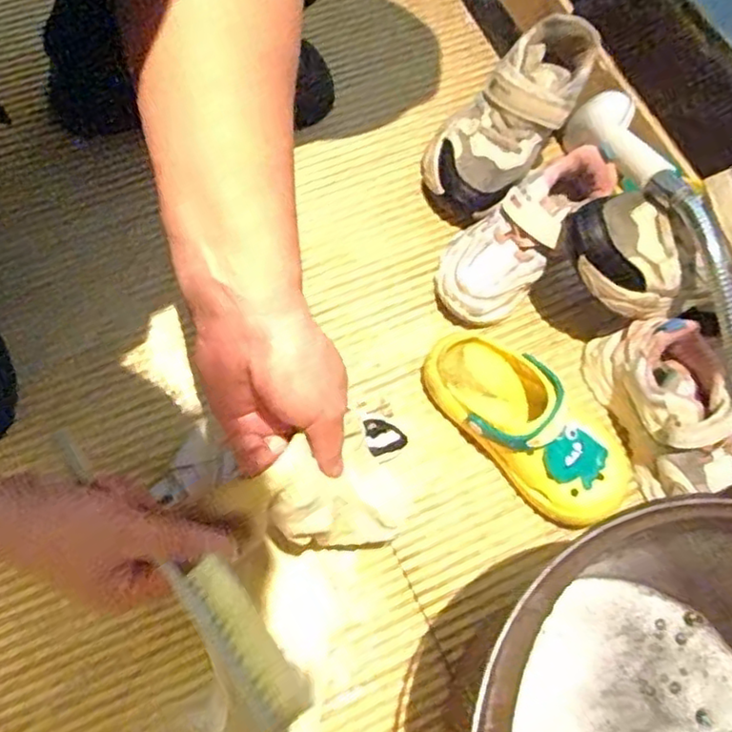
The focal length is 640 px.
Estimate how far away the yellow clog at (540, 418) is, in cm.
49.2
